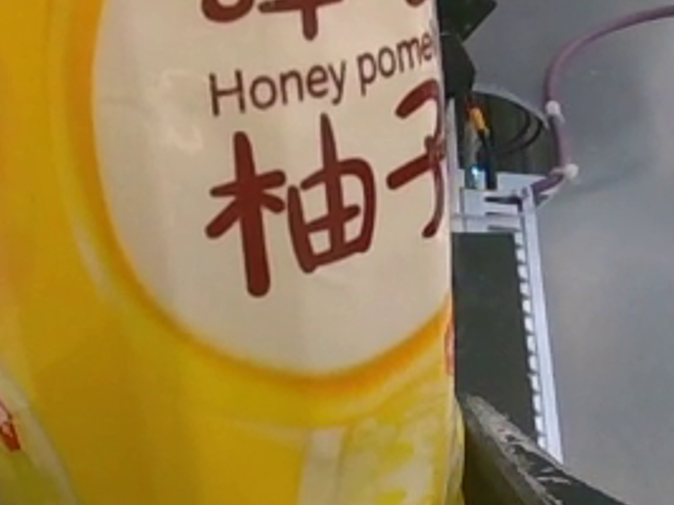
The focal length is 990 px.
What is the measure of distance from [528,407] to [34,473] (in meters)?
0.407

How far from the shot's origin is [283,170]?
86 millimetres

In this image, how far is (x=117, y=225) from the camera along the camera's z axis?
0.084 meters

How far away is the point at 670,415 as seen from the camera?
19.31 inches

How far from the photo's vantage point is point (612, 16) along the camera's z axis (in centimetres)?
66.3

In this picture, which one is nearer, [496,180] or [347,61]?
[347,61]

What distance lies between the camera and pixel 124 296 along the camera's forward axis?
0.086 meters

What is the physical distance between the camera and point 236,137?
3.29 inches

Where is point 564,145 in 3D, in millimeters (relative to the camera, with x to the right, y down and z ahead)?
(130, -61, 583)

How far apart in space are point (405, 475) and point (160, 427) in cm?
2.7

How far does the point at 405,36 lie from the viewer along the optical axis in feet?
0.292

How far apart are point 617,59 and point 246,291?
0.593 metres

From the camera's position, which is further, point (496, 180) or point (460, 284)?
point (496, 180)

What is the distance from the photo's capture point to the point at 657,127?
0.607m

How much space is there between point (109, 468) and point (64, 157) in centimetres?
3.1

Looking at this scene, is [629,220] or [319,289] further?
[629,220]

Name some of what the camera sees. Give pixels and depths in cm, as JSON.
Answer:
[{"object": "bottle", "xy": [230, 316], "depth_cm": 8.8}]

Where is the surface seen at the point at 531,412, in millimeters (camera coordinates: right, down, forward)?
(93, 78, 481)
